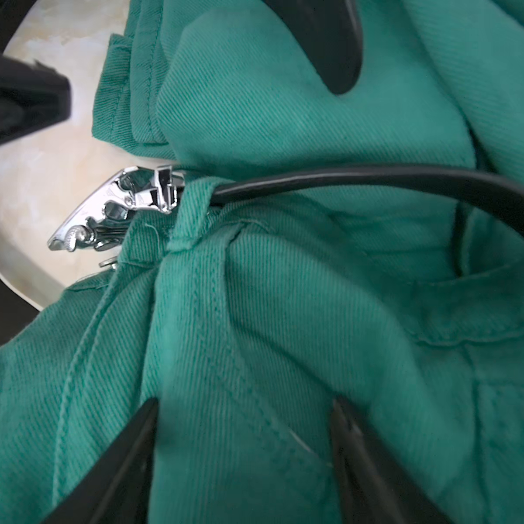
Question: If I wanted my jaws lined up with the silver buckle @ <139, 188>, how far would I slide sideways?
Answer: 4.6 centimetres left.

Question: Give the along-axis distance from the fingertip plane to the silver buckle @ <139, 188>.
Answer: 5.9 centimetres.

